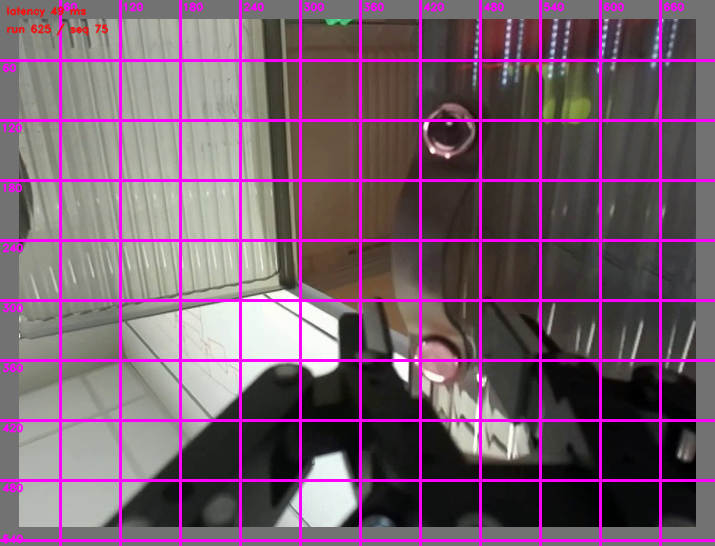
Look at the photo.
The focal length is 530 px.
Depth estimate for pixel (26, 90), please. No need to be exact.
296 millimetres
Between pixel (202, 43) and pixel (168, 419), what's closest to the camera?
pixel (202, 43)
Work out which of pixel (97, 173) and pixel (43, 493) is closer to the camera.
pixel (97, 173)
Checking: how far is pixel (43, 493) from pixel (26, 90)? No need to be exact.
1903 millimetres
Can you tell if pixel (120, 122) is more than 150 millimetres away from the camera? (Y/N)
Y
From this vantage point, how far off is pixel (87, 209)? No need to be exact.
331 millimetres
